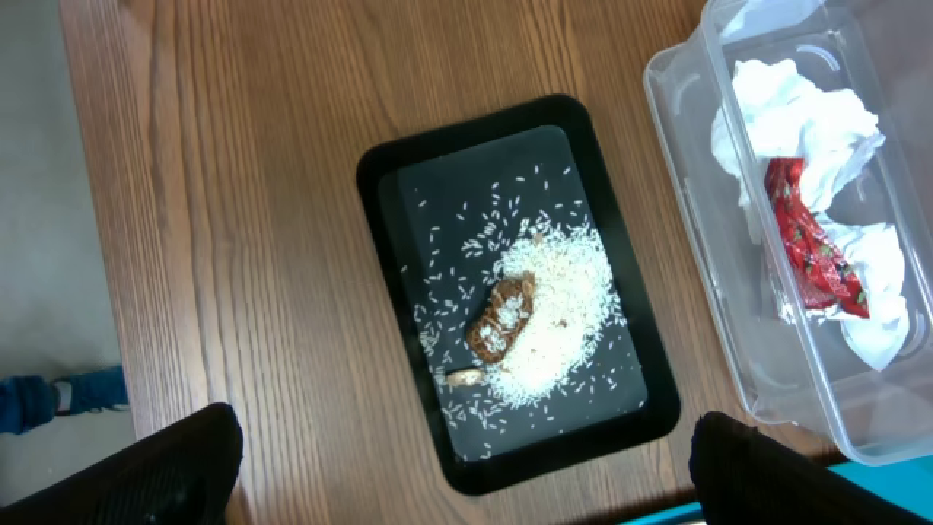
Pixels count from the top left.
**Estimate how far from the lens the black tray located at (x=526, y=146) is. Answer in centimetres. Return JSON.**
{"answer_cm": 39.9}

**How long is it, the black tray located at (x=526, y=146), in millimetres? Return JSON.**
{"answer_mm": 287}

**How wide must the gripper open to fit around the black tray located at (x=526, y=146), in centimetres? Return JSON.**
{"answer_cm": 19.7}

